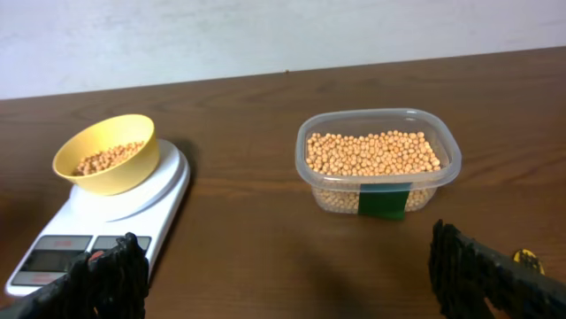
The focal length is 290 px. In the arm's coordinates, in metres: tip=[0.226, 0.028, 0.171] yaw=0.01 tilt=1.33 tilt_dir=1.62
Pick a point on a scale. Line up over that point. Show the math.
Scale: pixel (133, 213)
Going straight down, the gripper lands: below the picture
Error right in the picture ~ -0.190 m
Error up in the picture ~ 0.164 m
Picture right, in the arm's axes = (cos(yaw), sin(yaw)) = (cos(0.01), sin(0.01)) = (1.000, 0.010)
Picture up, in the arm's axes = (-sin(yaw), cos(yaw)) = (-0.010, 1.000)
Move = error right * picture right + error up * picture up = -0.190 * (1.000, 0.010) + 0.164 * (-0.010, 1.000) = (-0.192, 0.162) m
Goal = tip + move = (0.226, 0.028) + (-0.192, 0.162) = (0.034, 0.190) m
Length of the move = sqrt((-0.192)**2 + 0.162**2) = 0.251 m
Lined up before moving (within 0.02 m)? 0.251 >= 0.02, so no
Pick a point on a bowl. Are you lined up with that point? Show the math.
Bowl: pixel (111, 177)
Going straight down, the gripper lands: below the picture
Error right in the picture ~ -0.199 m
Error up in the picture ~ 0.176 m
Picture right, in the arm's axes = (cos(yaw), sin(yaw)) = (cos(0.01), sin(0.01)) = (1.000, 0.010)
Picture up, in the arm's axes = (-sin(yaw), cos(yaw)) = (-0.010, 1.000)
Move = error right * picture right + error up * picture up = -0.199 * (1.000, 0.010) + 0.176 * (-0.010, 1.000) = (-0.201, 0.174) m
Goal = tip + move = (0.226, 0.028) + (-0.201, 0.174) = (0.025, 0.202) m
Length of the move = sqrt((-0.201)**2 + 0.174**2) = 0.266 m
Lined up (within 0.02 m)? 0.266 >= 0.02, so no
